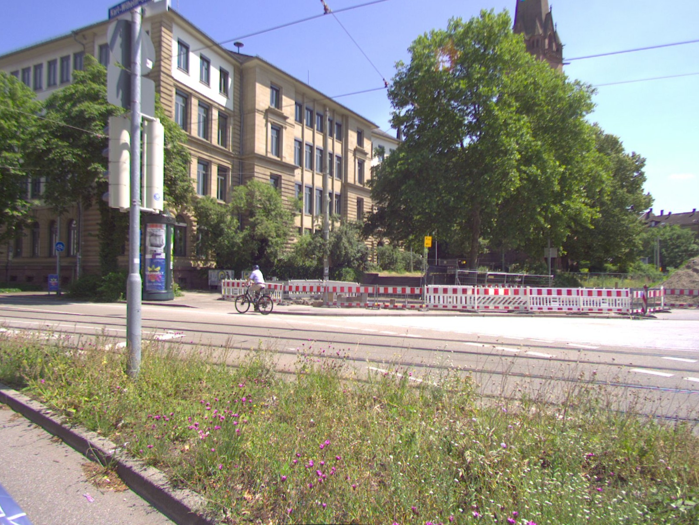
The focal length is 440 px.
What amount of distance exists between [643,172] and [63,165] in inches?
1750

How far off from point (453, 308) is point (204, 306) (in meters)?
11.4

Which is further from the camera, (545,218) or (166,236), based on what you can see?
(545,218)

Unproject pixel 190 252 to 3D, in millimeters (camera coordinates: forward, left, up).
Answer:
(32540, 12115, 743)

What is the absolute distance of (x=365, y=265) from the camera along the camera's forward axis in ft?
159

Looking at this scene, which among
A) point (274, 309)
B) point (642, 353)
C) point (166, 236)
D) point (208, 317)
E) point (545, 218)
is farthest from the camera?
point (545, 218)

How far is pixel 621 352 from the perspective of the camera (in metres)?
8.74

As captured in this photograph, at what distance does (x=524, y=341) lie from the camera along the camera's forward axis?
10123mm

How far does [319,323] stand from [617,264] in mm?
67289

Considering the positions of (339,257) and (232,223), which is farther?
(232,223)

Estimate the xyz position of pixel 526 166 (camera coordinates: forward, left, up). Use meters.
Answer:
(30.02, -11.87, 6.25)

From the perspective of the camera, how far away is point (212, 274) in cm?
3082

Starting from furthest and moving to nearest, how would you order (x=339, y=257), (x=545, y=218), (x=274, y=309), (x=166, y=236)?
(x=545, y=218)
(x=339, y=257)
(x=166, y=236)
(x=274, y=309)

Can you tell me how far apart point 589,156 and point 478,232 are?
9.35 meters

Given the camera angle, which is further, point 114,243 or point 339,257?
point 339,257

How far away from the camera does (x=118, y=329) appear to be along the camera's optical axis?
11.2 meters

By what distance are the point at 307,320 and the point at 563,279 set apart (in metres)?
30.7

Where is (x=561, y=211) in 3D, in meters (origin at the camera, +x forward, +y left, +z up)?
(30.99, -14.59, 3.41)

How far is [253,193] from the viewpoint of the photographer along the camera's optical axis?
3203cm

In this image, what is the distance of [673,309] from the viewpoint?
2188 centimetres

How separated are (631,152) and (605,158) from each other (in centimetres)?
987

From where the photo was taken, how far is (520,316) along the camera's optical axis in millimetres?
18054

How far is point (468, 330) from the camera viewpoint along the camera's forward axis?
1218 centimetres
